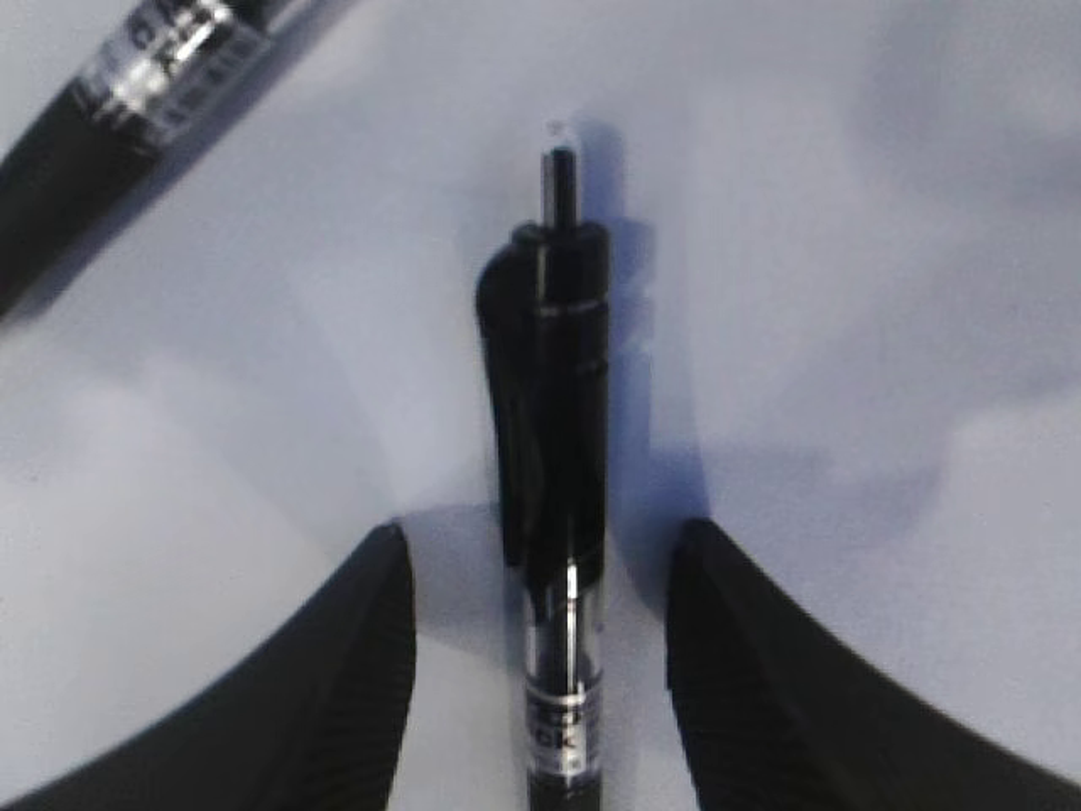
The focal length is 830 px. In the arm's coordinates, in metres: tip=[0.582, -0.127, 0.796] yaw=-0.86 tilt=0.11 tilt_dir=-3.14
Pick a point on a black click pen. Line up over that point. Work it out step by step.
Black click pen: at (549, 507)
Spot straight below the gripper: (536, 548)
Gap right in the picture: about 0.002 m
Gap up in the picture: about 0.015 m
Picture right, in the arm's axes = (cos(yaw), sin(yaw)) = (cos(-0.86), sin(-0.86)) = (0.652, -0.758)
Picture up, in the arm's axes = (-sin(yaw), cos(yaw)) = (0.758, 0.652)
Move = gap right * picture right + gap up * picture up = 0.002 * (0.652, -0.758) + 0.015 * (0.758, 0.652) = (0.013, 0.008) m
New position = tip + move = (0.582, -0.127) + (0.013, 0.008) = (0.595, -0.119) m
Distance to move = sqrt(0.013^2 + 0.008^2) = 0.015 m
Lined up before the move (within 0.02 m)? 0.015 < 0.02, so yes
